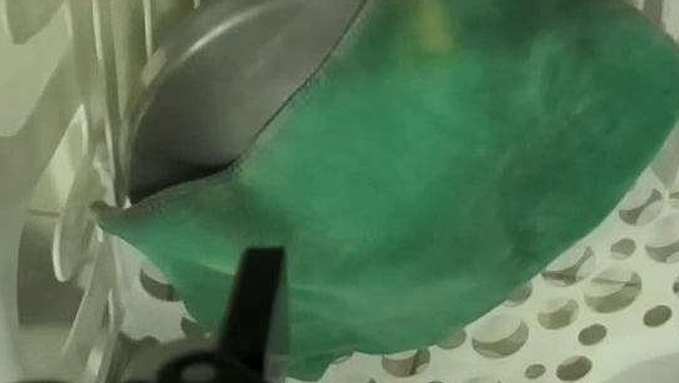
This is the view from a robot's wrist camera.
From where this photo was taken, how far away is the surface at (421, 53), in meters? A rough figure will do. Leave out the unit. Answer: 0.24
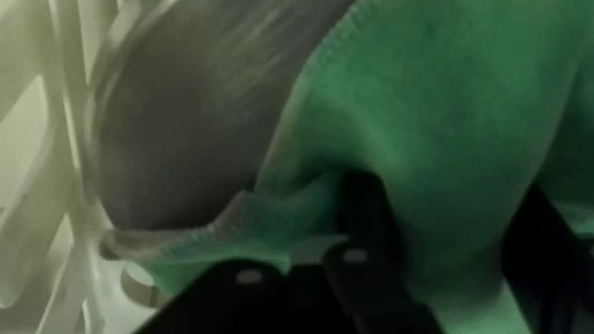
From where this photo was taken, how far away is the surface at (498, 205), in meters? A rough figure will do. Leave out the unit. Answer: 0.15
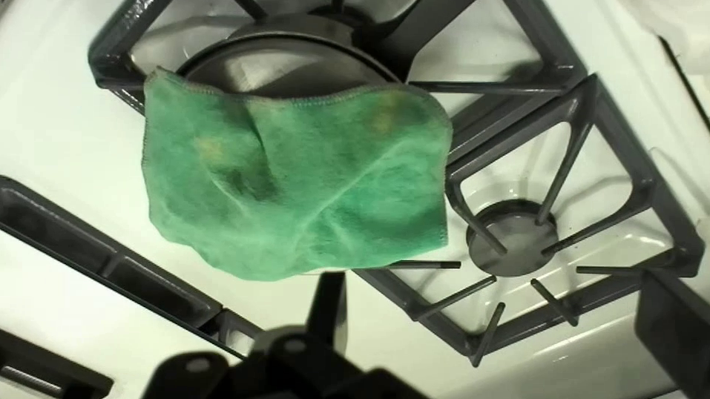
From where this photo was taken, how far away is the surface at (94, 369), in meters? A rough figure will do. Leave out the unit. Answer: 0.59
